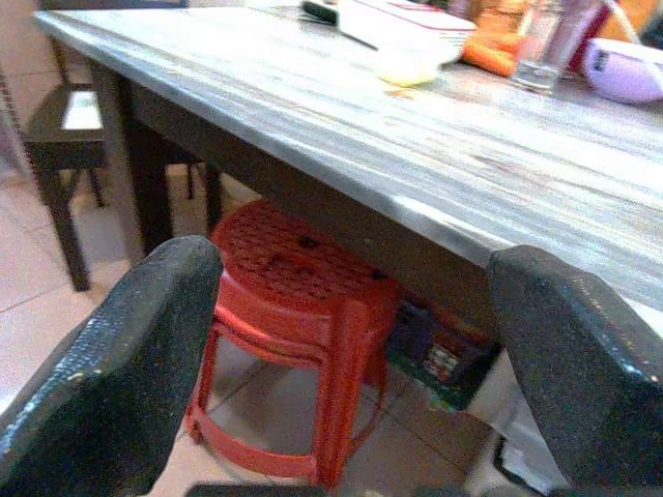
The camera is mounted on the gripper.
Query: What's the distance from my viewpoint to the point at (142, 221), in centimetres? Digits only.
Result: 69.0
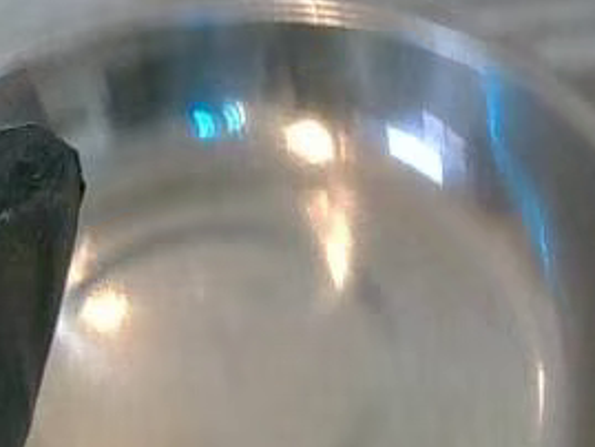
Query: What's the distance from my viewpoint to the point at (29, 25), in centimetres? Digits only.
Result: 25.7
